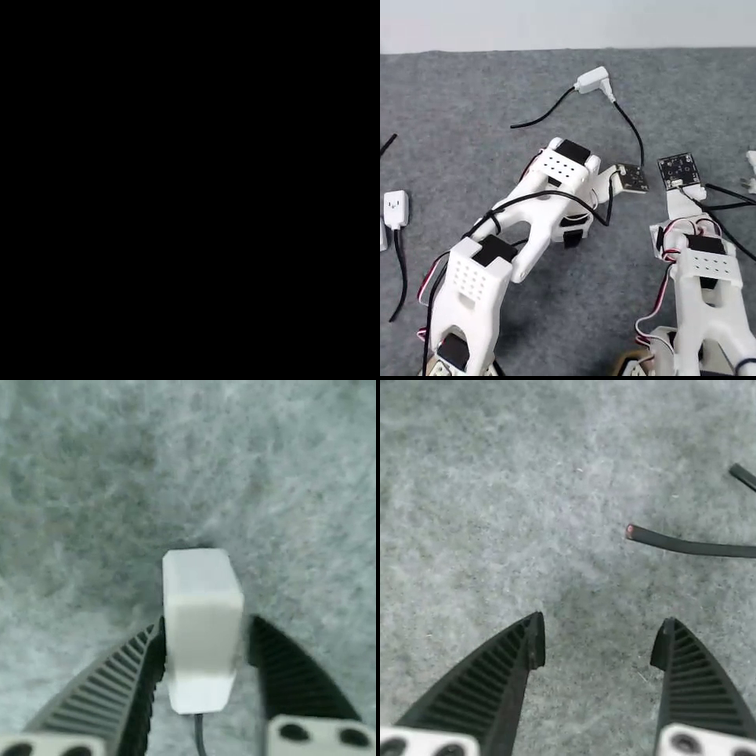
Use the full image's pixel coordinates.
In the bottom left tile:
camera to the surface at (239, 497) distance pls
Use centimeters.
10.9 centimeters.
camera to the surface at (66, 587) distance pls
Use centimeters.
12.2 centimeters.
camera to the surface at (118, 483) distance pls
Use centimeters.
10.4 centimeters.
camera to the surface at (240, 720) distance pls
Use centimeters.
17.1 centimeters.
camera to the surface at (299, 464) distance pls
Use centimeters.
10.4 centimeters.
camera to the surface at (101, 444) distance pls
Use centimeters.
9.8 centimeters.
